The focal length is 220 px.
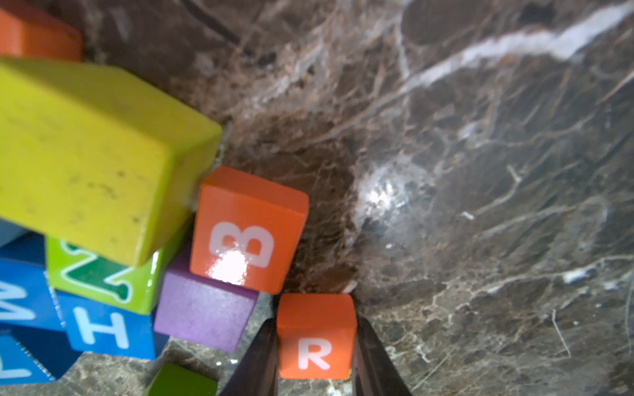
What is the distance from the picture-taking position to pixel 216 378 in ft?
0.385

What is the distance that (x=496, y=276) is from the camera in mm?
94

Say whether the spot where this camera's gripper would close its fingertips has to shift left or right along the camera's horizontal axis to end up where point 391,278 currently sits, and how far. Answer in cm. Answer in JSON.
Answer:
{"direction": "right", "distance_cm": 3.2}

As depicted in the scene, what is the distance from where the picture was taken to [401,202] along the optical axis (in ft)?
0.256

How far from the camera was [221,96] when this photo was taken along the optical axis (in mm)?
63

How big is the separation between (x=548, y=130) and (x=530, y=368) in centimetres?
12.6

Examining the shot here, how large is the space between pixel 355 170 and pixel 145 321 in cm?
8.8

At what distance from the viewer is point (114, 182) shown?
43mm

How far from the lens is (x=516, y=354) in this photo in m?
0.116

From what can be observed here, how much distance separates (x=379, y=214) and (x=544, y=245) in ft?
0.227

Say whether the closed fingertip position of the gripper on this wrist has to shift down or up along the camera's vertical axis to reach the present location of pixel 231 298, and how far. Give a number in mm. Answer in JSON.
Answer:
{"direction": "up", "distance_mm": 22}

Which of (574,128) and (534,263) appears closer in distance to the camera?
(574,128)

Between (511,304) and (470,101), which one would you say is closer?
(470,101)

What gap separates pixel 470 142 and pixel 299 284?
78 mm

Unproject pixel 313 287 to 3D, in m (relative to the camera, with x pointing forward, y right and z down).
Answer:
(0.093, 0.000, 0.033)

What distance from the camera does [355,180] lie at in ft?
0.244

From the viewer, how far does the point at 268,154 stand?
7.0cm

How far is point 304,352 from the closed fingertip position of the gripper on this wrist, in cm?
1.1

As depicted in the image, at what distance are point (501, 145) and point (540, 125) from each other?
0.039 feet

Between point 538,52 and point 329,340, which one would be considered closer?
point 538,52

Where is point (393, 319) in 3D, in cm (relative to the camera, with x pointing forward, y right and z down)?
(10.3, 3.7, 5.0)

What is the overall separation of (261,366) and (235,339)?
21 millimetres

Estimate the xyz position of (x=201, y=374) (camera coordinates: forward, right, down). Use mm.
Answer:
(116, -59, 84)

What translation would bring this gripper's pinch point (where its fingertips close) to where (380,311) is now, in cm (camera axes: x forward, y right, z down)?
(0.5, 2.9, -0.5)

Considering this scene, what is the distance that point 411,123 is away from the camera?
68mm
